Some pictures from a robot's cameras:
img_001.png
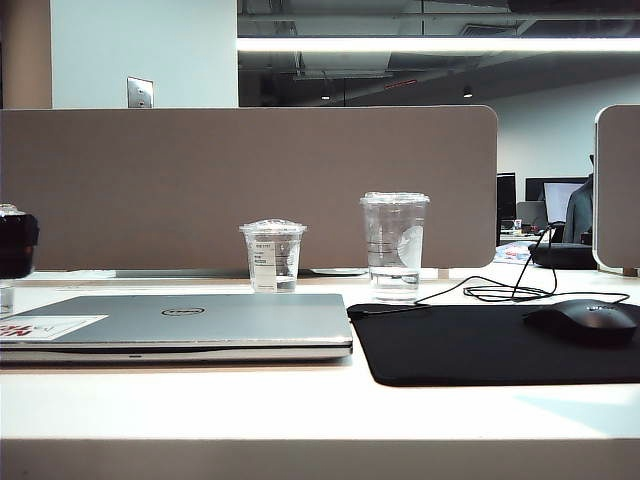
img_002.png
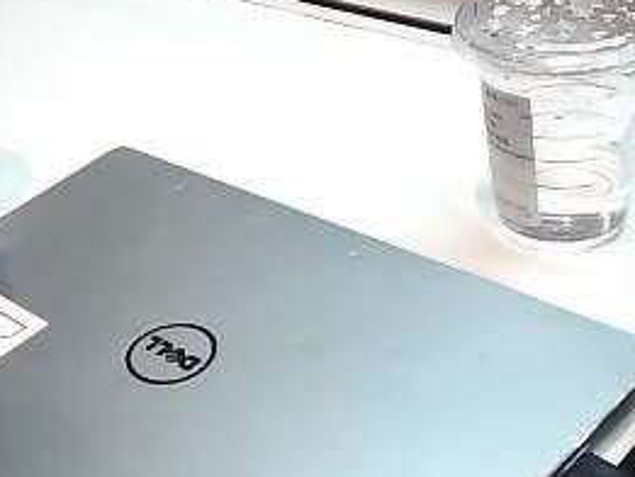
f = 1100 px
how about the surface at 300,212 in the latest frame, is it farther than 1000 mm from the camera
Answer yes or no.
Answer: no
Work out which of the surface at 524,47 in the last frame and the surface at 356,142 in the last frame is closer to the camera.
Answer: the surface at 524,47 in the last frame
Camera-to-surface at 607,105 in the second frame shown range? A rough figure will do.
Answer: approximately 486 mm
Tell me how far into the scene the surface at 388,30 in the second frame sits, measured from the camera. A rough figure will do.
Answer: approximately 757 mm
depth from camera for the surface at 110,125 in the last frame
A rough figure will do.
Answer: approximately 692 mm
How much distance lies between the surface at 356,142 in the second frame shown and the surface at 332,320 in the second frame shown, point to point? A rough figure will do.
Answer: approximately 186 mm
